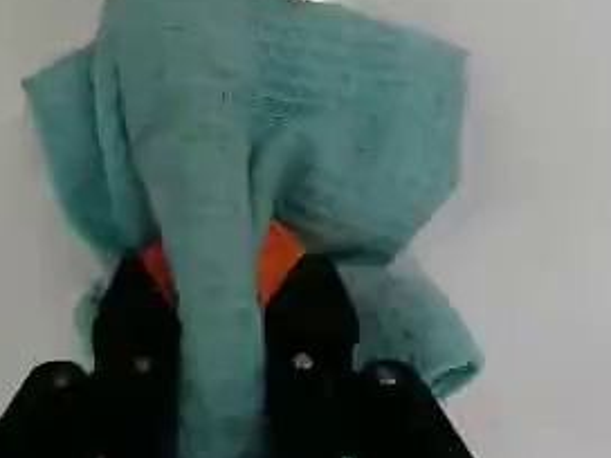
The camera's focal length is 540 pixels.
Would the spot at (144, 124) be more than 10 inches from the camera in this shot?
nope
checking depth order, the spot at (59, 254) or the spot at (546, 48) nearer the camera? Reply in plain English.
The nearer to the camera, of the spot at (59, 254) and the spot at (546, 48), is the spot at (59, 254).
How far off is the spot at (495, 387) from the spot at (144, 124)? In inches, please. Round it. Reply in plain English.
The distance from the spot at (144, 124) to the spot at (495, 387) is 7 inches.
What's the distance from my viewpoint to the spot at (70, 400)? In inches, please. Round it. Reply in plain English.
The scene depth at the spot at (70, 400) is 5 inches.
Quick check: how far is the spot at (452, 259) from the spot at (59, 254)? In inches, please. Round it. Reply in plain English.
Measured in 3D, the distance from the spot at (452, 259) to the spot at (59, 254) is 6 inches.
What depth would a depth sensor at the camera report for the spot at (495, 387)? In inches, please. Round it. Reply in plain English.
The picture puts the spot at (495, 387) at a depth of 9 inches.
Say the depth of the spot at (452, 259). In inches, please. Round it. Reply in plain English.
The depth of the spot at (452, 259) is 9 inches.
